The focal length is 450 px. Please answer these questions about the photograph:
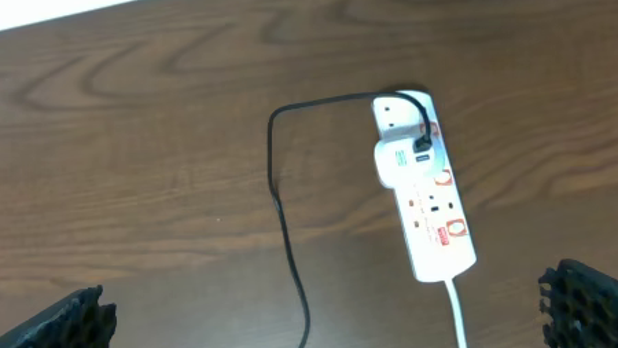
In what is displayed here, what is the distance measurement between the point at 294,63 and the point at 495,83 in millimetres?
238

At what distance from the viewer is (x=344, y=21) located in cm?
54.3

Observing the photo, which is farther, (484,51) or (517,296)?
(484,51)

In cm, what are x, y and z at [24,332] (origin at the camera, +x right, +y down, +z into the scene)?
(-4.8, 2.7, 7.6)

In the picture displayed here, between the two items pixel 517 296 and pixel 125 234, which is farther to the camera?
pixel 125 234

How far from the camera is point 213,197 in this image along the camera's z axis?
0.52m

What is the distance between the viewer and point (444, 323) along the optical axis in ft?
1.55

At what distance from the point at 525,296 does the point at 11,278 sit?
1.889ft

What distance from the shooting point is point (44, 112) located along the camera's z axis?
0.56 meters

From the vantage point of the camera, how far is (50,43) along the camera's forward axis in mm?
574

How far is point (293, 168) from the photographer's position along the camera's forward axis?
51.6cm

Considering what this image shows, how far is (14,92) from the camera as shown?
1.859 feet

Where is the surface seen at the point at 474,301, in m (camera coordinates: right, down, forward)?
(0.173, 0.133, 0.474)

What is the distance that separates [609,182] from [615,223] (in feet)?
0.15

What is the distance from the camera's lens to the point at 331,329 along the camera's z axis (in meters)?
0.48

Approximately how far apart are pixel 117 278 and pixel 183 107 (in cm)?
21.1

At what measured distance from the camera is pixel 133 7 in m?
0.57

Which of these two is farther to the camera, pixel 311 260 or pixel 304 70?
pixel 304 70

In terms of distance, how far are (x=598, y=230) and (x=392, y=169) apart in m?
0.24

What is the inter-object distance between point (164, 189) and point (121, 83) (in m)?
0.15

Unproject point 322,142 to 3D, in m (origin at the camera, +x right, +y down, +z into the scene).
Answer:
(0.015, -0.037, 0.519)
